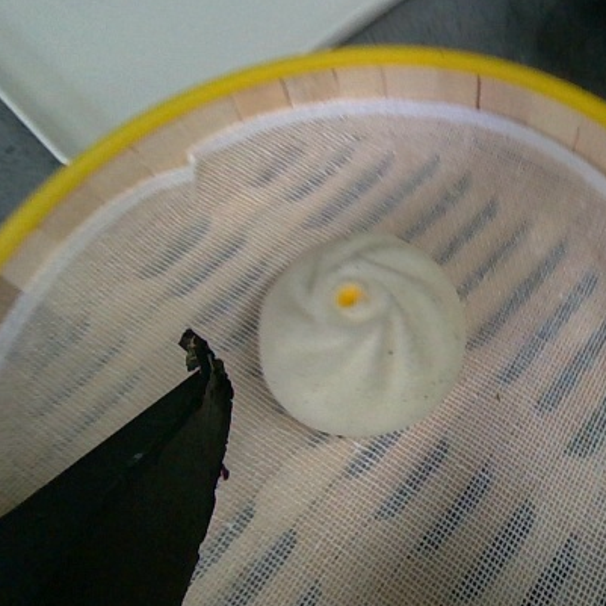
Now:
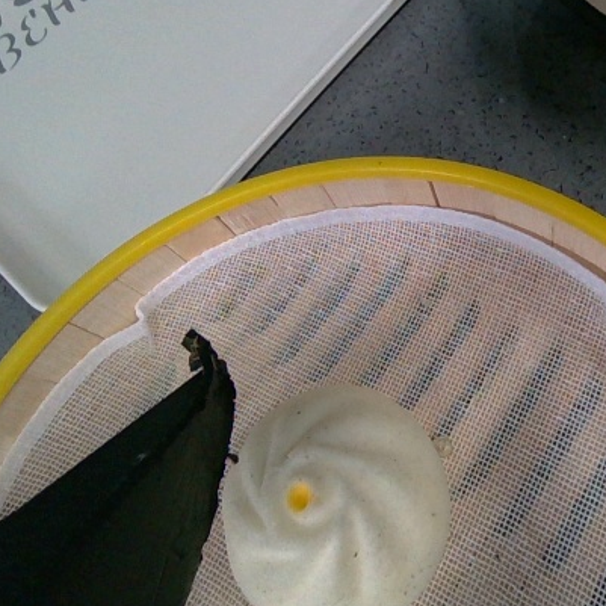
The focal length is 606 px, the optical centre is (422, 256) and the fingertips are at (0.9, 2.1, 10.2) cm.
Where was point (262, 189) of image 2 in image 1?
[329, 61]
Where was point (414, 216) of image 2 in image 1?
[452, 116]
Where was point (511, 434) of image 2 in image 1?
[518, 304]
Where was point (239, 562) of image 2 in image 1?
[278, 356]
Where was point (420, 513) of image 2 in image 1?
[447, 332]
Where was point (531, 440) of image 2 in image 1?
[535, 310]
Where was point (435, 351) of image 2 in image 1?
[457, 232]
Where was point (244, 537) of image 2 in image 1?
[288, 329]
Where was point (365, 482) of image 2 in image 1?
[405, 295]
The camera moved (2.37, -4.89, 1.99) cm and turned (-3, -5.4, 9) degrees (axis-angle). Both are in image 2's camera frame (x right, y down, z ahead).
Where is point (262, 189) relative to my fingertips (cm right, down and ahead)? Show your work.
Match in image 1: (329, 61)
Lens distortion: small
Without the rotation = (329, 61) rotated by (3, 5.4, -9) degrees = (354, 41)
Disparity in y = 41 − 189 = -148 px
Pixels from centre = 41 − 256 = -215 px
Depth = (focal length × move down − pixels from centre × move ahead) / disparity = (606 × (-4.89) − (-215) × 1.99) / (-148) = (-2963.34 − (-427.85)) / (-148) = -2535.49 / (-148) = 17.1 cm
Right of the camera = (x − centre x) × depth / focal length = (262 − 422) × 17.1 / 606 = -4.5 cm
Down from the camera = (y − centre y) × depth / focal length = (189 − 256) × 17.1 / 606 = -1.9 cm
Offset = (right, down, depth) − fingertips = (-4.5, -1.9, 17.1) − (0.9, 2.1, 10.2) = (-5.4, -4.0, 6.9) cm
Would the fingertips close on that exact spot? no
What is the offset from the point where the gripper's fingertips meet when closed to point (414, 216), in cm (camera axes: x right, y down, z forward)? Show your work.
Match in image 1: (452, 116)
Lens distortion: small
Without the rotation = (452, 116) rotated by (3, 5.4, -9) degrees = (485, 73)
Disparity in y = 73 − 216 = -143 px
Pixels from centre = 73 − 256 = -183 px
Depth = (focal length × move down − pixels from centre × move ahead) / disparity = (606 × (-4.89) − (-183) × 1.99) / (-143) = (-2963.34 − (-364.17)) / (-143) = -2599.17 / (-143) = 18.2 cm
Right of the camera = (x − centre x) × depth / focal length = (414 − 422) × 18.2 / 606 = -0.2 cm
Down from the camera = (y − centre y) × depth / focal length = (216 − 256) × 18.2 / 606 = -1.2 cm
Offset = (right, down, depth) − fingertips = (-0.2, -1.2, 18.2) − (0.9, 2.1, 10.2) = (-1.1, -3.3, 8.0) cm
Would the fingertips close on that exact spot? no
